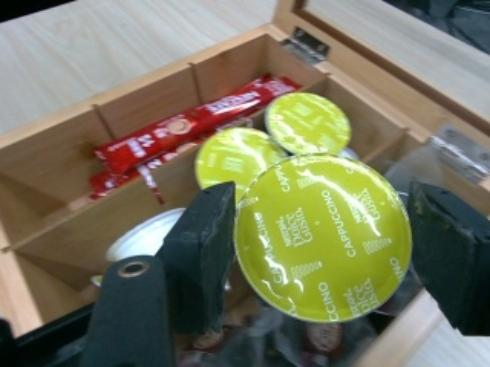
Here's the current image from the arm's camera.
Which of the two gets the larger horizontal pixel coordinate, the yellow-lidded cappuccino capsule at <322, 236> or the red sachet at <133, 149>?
the yellow-lidded cappuccino capsule

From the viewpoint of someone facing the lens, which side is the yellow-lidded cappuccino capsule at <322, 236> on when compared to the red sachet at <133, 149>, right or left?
left

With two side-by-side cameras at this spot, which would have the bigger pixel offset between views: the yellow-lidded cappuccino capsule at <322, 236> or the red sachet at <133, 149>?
the yellow-lidded cappuccino capsule

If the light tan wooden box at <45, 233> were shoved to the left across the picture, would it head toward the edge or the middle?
the edge

